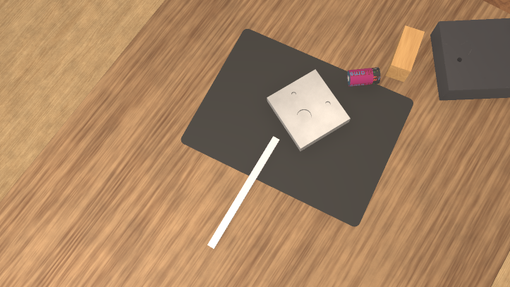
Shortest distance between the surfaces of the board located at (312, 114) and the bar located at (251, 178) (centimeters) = 2.3
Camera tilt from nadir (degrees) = 18
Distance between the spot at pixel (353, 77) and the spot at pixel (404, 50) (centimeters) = 11.4
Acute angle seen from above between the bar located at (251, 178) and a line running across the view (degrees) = 59
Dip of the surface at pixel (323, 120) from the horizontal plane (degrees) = 0
